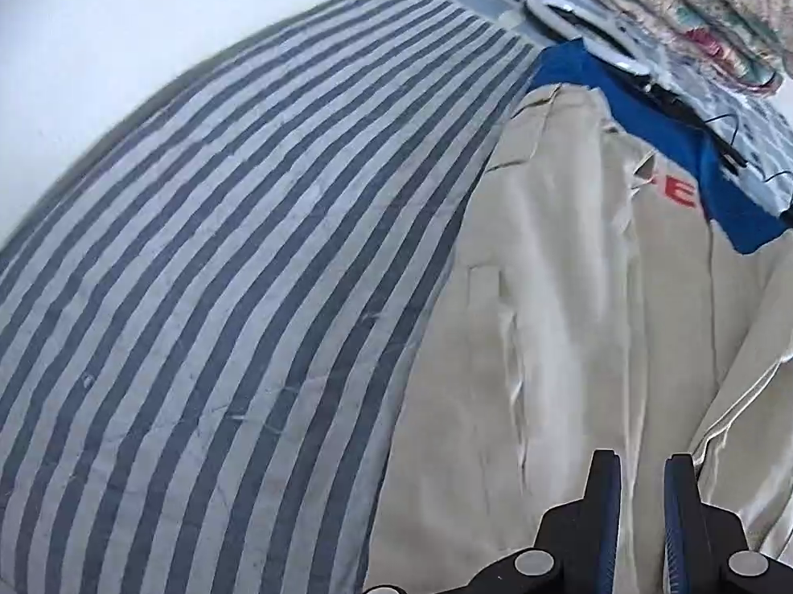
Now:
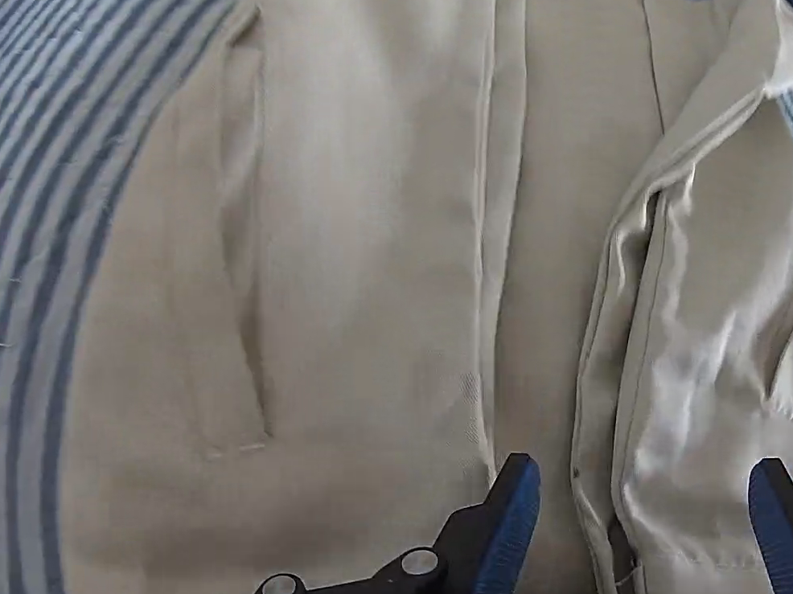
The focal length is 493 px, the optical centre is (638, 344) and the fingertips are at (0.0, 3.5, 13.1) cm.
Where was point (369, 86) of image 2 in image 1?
[565, 350]
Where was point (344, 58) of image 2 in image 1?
[552, 324]
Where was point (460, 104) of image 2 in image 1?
[614, 368]
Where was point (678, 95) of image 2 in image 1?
[729, 355]
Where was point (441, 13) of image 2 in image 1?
[600, 292]
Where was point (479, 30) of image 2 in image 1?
[620, 307]
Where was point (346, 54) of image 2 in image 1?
[553, 321]
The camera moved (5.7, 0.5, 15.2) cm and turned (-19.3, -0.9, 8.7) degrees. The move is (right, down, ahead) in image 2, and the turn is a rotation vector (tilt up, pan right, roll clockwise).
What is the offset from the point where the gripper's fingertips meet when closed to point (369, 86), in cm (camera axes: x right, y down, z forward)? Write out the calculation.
In image 1: (565, 350)
Lens distortion: too large to triangulate
Estimated depth ~ 15.6 cm
Right of the camera ~ -10.7 cm
Down from the camera ~ -10.3 cm
From the fingertips = (right, down, depth) - fingertips = (-10.7, -10.3, 15.6) - (0.0, 3.5, 13.1) = (-10.7, -13.8, 2.5) cm
Between the fingers? no
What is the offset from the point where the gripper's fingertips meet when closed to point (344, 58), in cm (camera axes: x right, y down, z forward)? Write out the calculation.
In image 1: (552, 324)
Lens distortion: too large to triangulate
Estimated depth ~ 14.8 cm
Right of the camera ~ -11.8 cm
Down from the camera ~ -11.5 cm
From the fingertips = (right, down, depth) - fingertips = (-11.8, -11.5, 14.8) - (0.0, 3.5, 13.1) = (-11.8, -15.0, 1.7) cm
Between the fingers? no
